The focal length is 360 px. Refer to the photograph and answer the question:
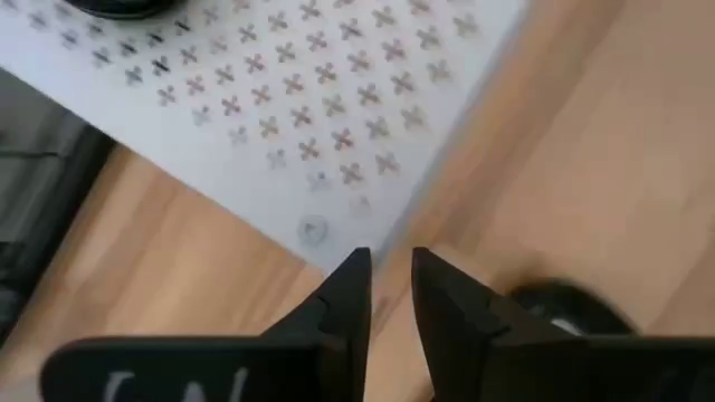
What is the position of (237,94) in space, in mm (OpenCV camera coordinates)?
(-39, -35, 114)

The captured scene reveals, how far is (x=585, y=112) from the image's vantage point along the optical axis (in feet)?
0.75

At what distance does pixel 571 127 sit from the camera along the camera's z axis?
0.750 ft

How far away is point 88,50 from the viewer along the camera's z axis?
0.12 meters

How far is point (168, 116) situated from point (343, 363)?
104 millimetres

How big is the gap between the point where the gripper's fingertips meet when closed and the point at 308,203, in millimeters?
32

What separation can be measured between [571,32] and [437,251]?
16.6 centimetres

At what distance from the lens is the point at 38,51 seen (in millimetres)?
129

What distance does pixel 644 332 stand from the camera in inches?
8.51

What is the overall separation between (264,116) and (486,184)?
167mm

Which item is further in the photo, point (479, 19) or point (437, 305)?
point (479, 19)

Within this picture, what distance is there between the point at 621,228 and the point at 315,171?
20.9 centimetres

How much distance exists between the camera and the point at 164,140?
119 mm

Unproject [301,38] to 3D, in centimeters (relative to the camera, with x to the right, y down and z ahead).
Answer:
(-1.8, -5.2, 11.1)

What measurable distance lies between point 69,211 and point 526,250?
0.34 metres

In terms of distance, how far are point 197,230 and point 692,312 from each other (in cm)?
32.6

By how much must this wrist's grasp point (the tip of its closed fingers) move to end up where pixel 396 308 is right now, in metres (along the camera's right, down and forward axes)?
(0.014, 0.050, 0.132)

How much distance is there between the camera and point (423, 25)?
0.10 metres

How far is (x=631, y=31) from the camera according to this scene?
0.739 ft

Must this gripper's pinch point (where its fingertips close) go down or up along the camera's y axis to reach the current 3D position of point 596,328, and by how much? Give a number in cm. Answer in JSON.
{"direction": "down", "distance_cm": 4.9}

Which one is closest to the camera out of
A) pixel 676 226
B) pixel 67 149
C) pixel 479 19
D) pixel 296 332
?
pixel 296 332

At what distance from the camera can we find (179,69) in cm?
11.8

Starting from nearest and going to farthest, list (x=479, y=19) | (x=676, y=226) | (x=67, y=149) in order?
(x=479, y=19), (x=676, y=226), (x=67, y=149)

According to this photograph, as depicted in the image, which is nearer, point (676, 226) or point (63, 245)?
point (676, 226)

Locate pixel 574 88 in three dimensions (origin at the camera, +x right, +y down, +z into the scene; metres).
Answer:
(0.137, -0.075, 0.229)

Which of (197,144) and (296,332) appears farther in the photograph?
(197,144)

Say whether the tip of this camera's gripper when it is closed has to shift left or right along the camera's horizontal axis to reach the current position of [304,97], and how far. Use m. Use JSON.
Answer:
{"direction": "left", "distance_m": 0.027}
